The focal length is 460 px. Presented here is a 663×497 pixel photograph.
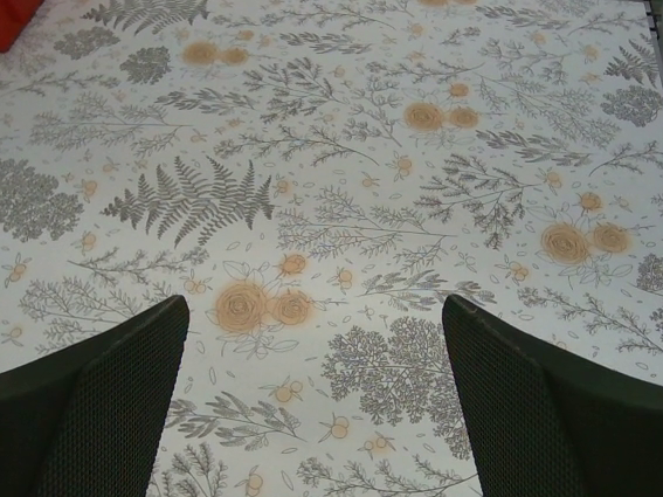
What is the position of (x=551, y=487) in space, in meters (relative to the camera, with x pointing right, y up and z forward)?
(0.039, -0.042, 0.082)

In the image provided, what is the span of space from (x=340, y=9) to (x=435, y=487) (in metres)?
0.511

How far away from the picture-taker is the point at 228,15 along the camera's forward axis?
54.4 cm

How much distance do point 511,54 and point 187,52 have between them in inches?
14.32

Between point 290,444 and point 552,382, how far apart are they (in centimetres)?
27.1

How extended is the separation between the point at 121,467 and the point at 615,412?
9.6cm

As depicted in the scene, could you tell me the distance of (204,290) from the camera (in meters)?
0.374

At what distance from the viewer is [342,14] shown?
0.545 m

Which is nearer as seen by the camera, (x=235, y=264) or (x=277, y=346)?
(x=277, y=346)

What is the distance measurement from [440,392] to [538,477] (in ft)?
0.856

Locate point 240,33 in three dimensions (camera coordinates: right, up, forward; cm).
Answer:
(-10.7, 25.1, 52.9)

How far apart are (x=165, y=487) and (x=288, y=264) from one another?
184mm

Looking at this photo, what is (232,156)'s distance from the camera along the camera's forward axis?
0.441 m

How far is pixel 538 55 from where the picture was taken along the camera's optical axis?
0.511 m

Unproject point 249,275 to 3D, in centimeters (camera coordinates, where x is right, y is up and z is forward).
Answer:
(-6.8, -2.2, 38.1)

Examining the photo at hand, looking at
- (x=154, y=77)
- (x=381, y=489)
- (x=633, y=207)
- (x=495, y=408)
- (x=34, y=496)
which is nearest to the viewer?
(x=34, y=496)

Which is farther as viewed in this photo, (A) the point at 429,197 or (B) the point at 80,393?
(A) the point at 429,197

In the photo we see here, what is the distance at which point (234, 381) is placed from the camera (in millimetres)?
339

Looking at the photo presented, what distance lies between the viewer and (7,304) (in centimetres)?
36.6

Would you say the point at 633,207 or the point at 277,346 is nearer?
the point at 277,346

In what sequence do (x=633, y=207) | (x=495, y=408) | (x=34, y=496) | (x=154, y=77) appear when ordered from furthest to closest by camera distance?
(x=154, y=77), (x=633, y=207), (x=495, y=408), (x=34, y=496)

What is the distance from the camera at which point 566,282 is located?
379 mm

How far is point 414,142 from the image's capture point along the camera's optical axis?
449 millimetres
